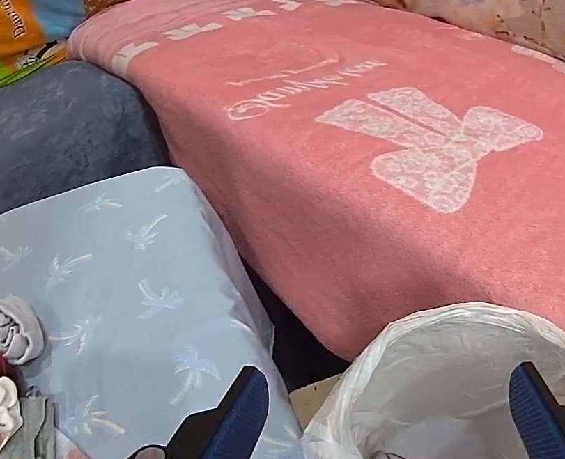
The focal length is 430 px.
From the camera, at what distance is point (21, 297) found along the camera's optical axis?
374 millimetres

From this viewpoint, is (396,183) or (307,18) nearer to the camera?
(396,183)

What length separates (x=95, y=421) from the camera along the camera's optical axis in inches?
11.15

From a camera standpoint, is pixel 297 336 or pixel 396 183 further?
pixel 297 336

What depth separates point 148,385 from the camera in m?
0.307

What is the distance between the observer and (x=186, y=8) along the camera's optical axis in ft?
3.028

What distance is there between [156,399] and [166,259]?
0.474ft

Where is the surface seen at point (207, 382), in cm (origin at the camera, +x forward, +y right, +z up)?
(30.9, -6.1, -11.3)

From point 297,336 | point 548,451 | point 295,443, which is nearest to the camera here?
point 548,451

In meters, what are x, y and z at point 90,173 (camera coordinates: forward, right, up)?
(0.724, -0.355, 0.103)

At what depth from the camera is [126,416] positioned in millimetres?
287

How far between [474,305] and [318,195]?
19.3 cm

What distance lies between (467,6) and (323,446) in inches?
37.89

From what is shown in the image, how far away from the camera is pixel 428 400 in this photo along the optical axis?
39.8 centimetres

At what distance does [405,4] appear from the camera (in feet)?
3.224

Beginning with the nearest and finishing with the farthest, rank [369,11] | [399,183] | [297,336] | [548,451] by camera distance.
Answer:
[548,451], [399,183], [297,336], [369,11]

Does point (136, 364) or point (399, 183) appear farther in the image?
point (399, 183)

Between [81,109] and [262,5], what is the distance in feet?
1.581

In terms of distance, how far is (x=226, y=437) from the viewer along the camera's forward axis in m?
0.095

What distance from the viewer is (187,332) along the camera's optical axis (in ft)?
1.125

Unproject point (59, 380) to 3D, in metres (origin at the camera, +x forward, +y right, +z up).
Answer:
(0.309, -0.194, -0.117)

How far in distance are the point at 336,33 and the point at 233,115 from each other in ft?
1.214

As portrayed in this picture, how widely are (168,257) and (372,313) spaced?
0.707 feet
